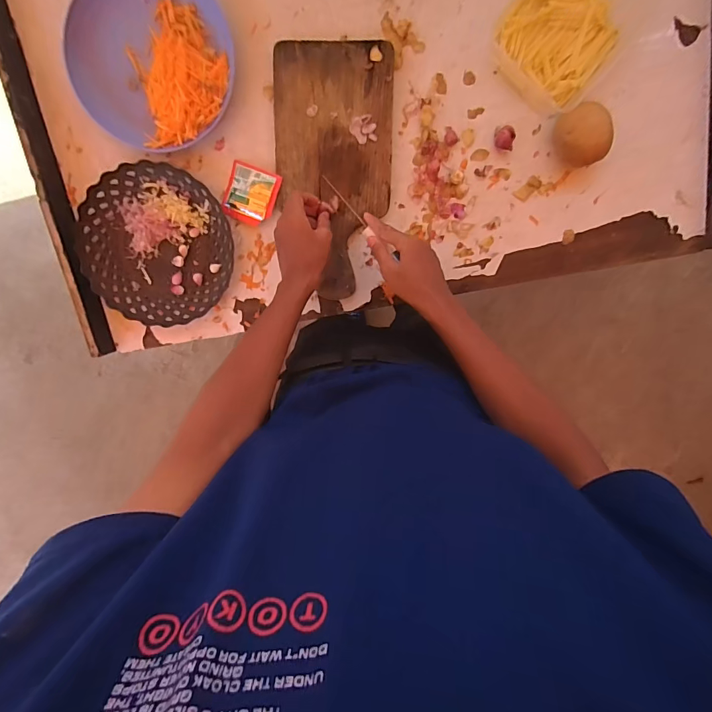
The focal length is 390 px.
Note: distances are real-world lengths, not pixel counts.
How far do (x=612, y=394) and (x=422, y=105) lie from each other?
1.401 metres

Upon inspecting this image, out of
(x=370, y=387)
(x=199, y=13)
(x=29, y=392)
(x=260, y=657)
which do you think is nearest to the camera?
(x=260, y=657)

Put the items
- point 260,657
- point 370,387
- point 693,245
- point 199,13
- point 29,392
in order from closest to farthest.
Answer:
point 260,657
point 370,387
point 199,13
point 693,245
point 29,392

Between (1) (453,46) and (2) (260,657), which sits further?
(1) (453,46)

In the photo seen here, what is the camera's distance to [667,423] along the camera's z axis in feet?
5.176

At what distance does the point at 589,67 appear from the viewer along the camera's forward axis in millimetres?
537

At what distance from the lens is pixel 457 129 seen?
57.2cm

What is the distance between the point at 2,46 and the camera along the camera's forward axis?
53.4 centimetres

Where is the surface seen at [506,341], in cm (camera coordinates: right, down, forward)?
(55.6, -5.3, 145.9)

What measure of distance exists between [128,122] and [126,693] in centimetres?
67.6

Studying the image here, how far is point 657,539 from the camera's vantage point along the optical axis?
0.794 feet

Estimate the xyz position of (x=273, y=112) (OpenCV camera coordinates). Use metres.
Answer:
(-0.118, -0.347, 0.562)

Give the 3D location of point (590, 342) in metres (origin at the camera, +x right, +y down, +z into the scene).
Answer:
(0.856, -0.050, 1.440)

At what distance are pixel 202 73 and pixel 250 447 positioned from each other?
52.3 cm

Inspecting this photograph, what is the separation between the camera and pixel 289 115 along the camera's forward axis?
0.554 m

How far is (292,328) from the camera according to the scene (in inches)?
18.32

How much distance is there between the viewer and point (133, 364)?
1.472 metres

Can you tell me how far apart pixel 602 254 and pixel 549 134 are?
196 millimetres

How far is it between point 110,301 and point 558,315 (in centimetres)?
135.0

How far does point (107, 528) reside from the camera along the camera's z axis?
0.232 metres

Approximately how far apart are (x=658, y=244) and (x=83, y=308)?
888 millimetres

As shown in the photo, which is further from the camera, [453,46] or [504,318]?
[504,318]

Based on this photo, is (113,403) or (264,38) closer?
(264,38)
